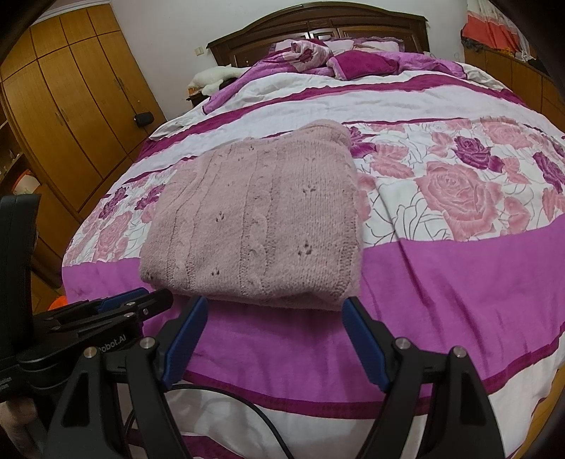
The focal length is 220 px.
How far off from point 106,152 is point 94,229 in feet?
5.45

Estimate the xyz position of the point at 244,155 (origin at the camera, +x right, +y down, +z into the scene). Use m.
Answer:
(-0.035, -0.104, 0.246)

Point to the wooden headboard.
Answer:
[317, 21]

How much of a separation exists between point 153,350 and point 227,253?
107 mm

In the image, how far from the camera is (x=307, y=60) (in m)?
0.66

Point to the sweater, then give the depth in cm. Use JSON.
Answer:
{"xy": [261, 226], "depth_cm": 16.3}

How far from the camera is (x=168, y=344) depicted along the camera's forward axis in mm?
72

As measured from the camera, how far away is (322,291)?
0.12m

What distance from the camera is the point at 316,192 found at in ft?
0.50

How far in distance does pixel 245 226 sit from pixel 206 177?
110 millimetres

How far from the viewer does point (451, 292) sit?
12.1cm

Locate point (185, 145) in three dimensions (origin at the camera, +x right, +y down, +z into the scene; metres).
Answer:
(-0.242, -0.263, 0.521)

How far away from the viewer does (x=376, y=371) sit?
6.7 cm

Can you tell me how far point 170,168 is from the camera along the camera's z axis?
43.6cm

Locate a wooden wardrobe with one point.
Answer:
[71, 105]

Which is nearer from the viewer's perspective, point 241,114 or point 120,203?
point 120,203

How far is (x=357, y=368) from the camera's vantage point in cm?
12.9

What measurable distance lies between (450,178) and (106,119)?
236.7cm

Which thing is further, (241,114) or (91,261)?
(241,114)

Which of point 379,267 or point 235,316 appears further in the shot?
point 235,316
